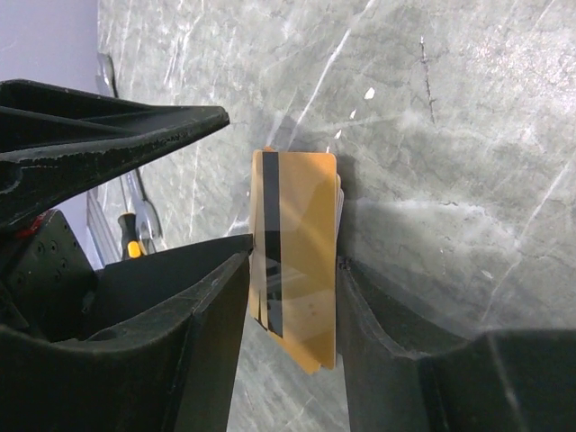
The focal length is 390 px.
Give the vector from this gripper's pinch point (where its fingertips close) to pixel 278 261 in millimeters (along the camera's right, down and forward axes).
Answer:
(-5, 1, 17)

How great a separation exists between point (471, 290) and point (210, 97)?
0.18 m

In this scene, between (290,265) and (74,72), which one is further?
(74,72)

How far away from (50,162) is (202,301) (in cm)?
6.1

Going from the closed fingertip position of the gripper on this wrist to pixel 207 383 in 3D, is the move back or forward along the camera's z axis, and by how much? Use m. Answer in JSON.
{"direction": "back", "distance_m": 0.063}

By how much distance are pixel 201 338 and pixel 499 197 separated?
0.269ft

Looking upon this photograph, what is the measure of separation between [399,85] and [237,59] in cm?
10.7

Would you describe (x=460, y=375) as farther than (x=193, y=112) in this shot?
No

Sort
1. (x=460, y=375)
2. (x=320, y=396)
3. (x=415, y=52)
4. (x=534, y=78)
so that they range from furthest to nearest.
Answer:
(x=320, y=396) → (x=415, y=52) → (x=534, y=78) → (x=460, y=375)

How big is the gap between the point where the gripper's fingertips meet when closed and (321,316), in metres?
0.03

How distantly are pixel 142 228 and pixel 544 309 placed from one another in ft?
1.07

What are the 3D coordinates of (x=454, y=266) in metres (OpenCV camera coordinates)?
(0.049, 0.015, 0.114)

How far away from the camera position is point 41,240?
0.16 meters

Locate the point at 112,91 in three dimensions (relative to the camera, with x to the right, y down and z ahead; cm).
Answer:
(-17.5, -12.5, 39.8)

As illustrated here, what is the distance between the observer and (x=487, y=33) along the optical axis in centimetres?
9.8

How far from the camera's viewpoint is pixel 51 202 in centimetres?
11.6

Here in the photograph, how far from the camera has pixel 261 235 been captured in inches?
7.00

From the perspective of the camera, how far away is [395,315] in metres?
0.09

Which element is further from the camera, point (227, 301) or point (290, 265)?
point (290, 265)

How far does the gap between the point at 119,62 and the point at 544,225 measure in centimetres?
39.5

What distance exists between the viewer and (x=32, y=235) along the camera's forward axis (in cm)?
15.7

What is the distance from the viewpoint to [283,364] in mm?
201

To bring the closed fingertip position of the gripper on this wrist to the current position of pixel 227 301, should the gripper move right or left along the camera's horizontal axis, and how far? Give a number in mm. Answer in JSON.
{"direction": "left", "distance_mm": 18}

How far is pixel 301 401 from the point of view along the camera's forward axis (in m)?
0.19

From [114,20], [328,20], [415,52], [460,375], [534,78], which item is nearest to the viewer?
[460,375]

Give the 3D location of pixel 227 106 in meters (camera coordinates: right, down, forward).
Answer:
(-0.033, -0.060, 0.215)

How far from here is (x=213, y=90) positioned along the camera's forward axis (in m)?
0.23
